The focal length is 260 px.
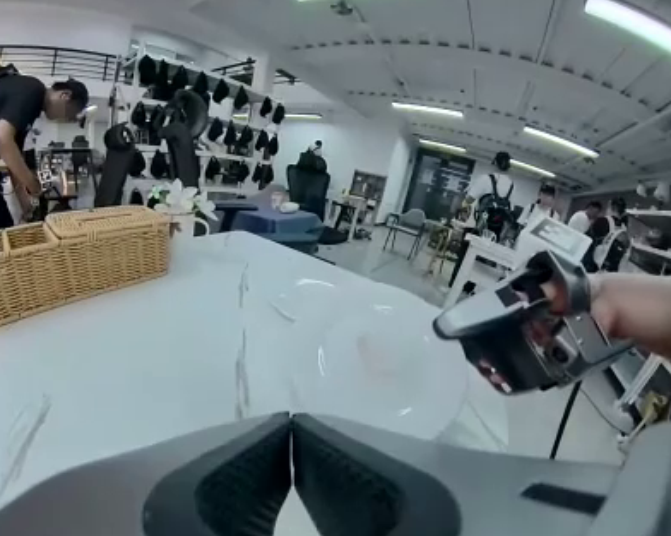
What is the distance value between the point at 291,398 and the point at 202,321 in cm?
16.0

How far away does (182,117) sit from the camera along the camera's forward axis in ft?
2.38

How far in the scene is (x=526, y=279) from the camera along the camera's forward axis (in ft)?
0.69

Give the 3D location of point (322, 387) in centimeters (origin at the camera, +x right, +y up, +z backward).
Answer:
(-1.1, -12.5, -25.3)

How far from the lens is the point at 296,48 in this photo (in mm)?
3269

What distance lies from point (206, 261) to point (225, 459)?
18.86 inches

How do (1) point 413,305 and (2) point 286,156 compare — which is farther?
(2) point 286,156

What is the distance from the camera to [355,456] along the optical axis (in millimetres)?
65

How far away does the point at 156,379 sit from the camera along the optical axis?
0.19m

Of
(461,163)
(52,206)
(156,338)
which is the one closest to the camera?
(156,338)

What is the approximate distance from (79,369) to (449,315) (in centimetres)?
34.8

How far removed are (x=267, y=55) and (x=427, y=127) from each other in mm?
3503

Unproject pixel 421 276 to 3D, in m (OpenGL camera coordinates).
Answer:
(1.158, -0.107, -3.444)

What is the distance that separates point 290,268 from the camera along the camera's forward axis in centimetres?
54.9

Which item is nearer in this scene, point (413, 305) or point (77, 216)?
point (77, 216)

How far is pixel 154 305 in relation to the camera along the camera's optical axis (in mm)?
297

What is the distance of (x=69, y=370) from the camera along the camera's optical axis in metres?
0.16

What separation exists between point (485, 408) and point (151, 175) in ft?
9.57

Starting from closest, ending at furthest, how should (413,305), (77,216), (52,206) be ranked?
(77,216) < (413,305) < (52,206)

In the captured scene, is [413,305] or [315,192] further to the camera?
[315,192]

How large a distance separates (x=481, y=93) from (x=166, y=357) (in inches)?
192.97

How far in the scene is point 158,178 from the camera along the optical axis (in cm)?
215.5

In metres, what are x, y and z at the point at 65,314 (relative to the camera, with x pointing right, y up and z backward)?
(-0.338, -0.055, -0.215)
